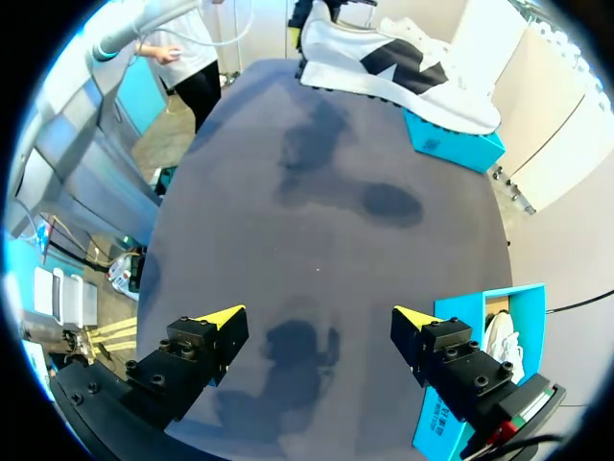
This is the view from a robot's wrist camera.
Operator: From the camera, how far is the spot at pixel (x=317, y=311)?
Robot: Roughly 34.0 cm from the viewpoint.
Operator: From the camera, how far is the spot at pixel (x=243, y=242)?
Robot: Roughly 37.2 cm from the viewpoint.
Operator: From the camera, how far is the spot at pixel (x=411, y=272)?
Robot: Roughly 37.7 cm from the viewpoint.
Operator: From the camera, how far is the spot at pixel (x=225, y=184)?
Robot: Roughly 41.3 cm from the viewpoint.
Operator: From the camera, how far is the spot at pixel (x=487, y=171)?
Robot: Roughly 52.0 cm from the viewpoint.
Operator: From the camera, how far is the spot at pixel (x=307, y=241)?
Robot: Roughly 38.2 cm from the viewpoint.
